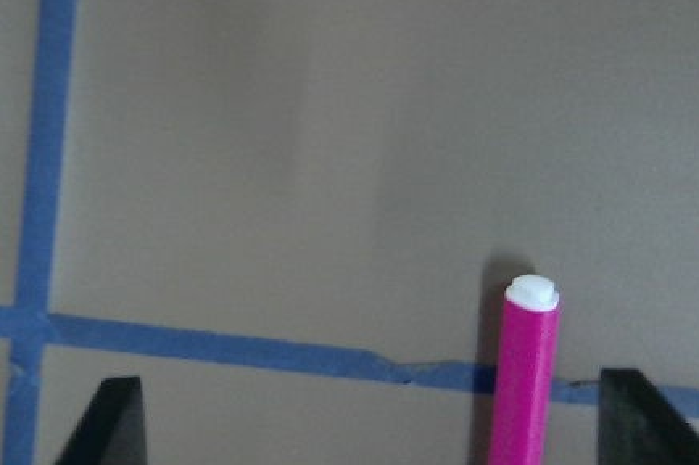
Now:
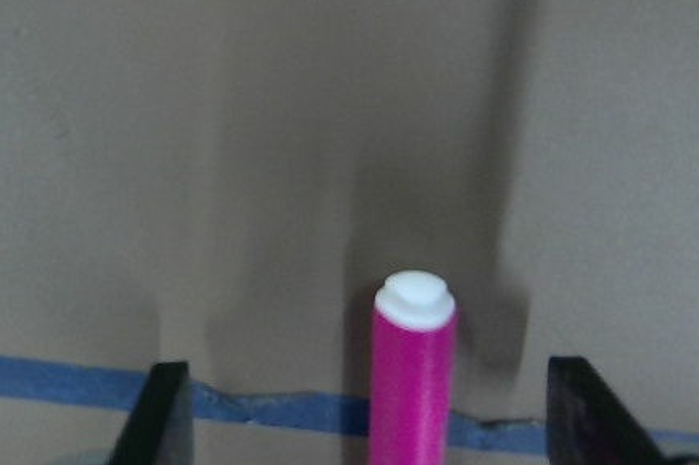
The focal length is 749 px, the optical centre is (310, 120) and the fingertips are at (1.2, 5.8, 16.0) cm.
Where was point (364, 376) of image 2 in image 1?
[493, 347]
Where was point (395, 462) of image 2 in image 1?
[514, 418]
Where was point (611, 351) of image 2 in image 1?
[657, 331]
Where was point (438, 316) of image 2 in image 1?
[551, 303]
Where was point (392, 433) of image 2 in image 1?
[512, 393]
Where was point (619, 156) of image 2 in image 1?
[663, 197]
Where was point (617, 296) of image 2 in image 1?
[661, 292]
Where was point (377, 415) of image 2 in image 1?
[502, 379]
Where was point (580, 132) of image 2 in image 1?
[638, 182]
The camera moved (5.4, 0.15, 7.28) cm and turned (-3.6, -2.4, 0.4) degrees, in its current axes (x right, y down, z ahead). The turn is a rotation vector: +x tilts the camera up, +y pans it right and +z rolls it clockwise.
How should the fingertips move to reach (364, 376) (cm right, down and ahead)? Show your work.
Match in image 1: (493, 347)
Lens distortion: small
Without the rotation = (493, 347) rotated by (3.6, 2.4, -0.4) degrees = (525, 297)
Parallax in x = 525 - 364 = 161 px
Pixels from centre = 525 - 310 = 215 px
Depth = (focal length * move right - pixels from centre * move ahead) / parallax = (749 * 5.4 - 215 * 7.28) / 161 = (4044.6 - 1565.2) / 161 = 2479.4 / 161 = 15.4 cm
Right of the camera = (x - centre x) * depth / focal length = (364 - 310) * 15.4 / 749 = 1.1 cm
Down from the camera = (y - centre y) * depth / focal length = (376 - 120) * 15.4 / 749 = 5.3 cm
Offset = (right, down, depth) - fingertips = (1.1, 5.3, 15.4) - (1.2, 5.8, 16.0) = (-0.1, -0.5, -0.6) cm
If I closed now, would that point be between the fingertips? yes
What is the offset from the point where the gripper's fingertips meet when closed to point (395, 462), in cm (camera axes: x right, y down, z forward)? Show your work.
Match in image 1: (514, 418)
Lens distortion: small
Without the rotation = (514, 418) rotated by (3.6, 2.4, -0.4) degrees = (545, 367)
Parallax in x = 545 - 395 = 150 px
Pixels from centre = 545 - 310 = 235 px
Depth = (focal length * move right - pixels from centre * move ahead) / parallax = (749 * 5.4 - 235 * 7.28) / 150 = (4044.6 - 1710.8) / 150 = 2333.8 / 150 = 15.6 cm
Right of the camera = (x - centre x) * depth / focal length = (395 - 310) * 15.6 / 749 = 1.8 cm
Down from the camera = (y - centre y) * depth / focal length = (462 - 120) * 15.6 / 749 = 7.1 cm
Offset = (right, down, depth) - fingertips = (1.8, 7.1, 15.6) - (1.2, 5.8, 16.0) = (0.6, 1.3, -0.4) cm
If I closed now, would that point be between the fingertips? maybe
